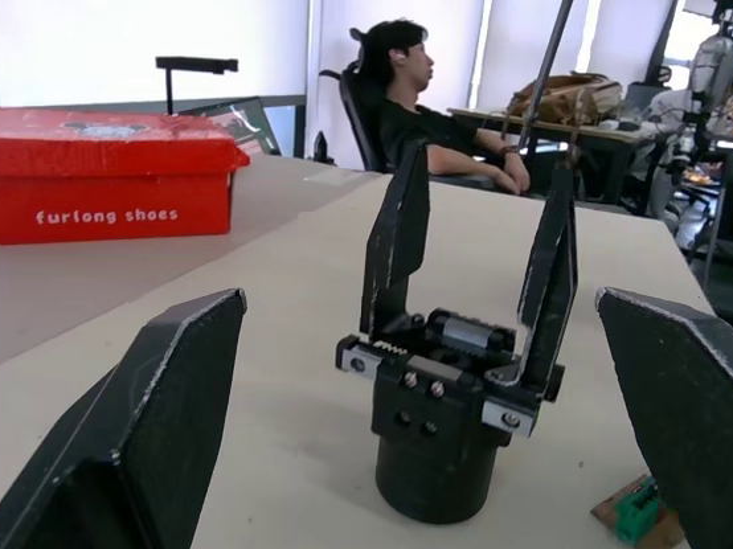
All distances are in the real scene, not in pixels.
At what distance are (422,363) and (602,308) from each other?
3.67 inches

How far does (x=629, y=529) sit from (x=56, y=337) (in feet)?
1.011

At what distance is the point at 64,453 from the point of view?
0.059 meters

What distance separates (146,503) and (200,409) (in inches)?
0.69

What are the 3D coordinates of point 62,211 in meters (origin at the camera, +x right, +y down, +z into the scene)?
(-0.237, -0.049, 0.413)

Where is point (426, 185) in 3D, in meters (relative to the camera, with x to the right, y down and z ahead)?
(0.022, -0.032, 0.191)

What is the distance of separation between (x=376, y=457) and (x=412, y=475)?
0.138 feet

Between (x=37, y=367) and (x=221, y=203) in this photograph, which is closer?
(x=37, y=367)

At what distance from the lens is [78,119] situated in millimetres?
488

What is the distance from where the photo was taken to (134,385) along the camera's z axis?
0.066 metres

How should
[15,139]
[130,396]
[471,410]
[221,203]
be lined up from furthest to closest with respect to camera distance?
[221,203]
[15,139]
[471,410]
[130,396]

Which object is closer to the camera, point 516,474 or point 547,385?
point 547,385

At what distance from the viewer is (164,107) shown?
1.103m

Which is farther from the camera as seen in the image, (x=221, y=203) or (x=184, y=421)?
(x=221, y=203)

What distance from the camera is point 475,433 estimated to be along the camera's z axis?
0.577 ft

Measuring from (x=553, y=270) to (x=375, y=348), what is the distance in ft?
0.233

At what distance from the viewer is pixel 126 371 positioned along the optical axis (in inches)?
2.69

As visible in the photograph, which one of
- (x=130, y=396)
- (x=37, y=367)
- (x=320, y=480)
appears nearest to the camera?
(x=130, y=396)

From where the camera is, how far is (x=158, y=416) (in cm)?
6.6

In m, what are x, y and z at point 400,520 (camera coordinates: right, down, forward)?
(0.013, 0.095, 0.201)

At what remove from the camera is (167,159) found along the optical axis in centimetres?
43.4

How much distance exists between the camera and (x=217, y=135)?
46.1 cm
